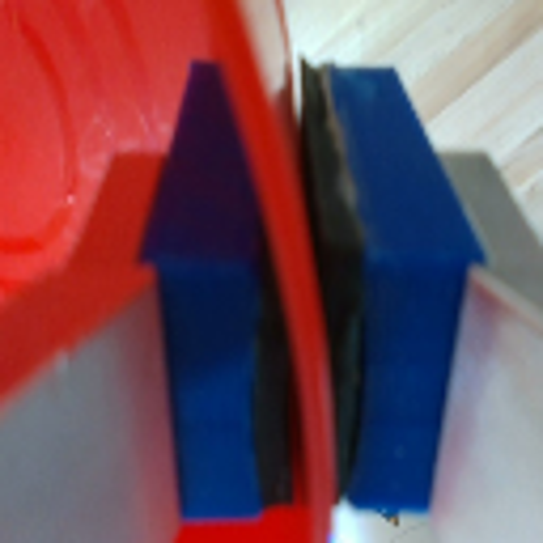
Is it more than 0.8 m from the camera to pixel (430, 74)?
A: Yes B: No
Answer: B: No
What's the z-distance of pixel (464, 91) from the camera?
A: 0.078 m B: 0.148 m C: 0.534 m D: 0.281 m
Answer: C: 0.534 m
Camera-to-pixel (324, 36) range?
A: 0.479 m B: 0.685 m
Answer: A: 0.479 m
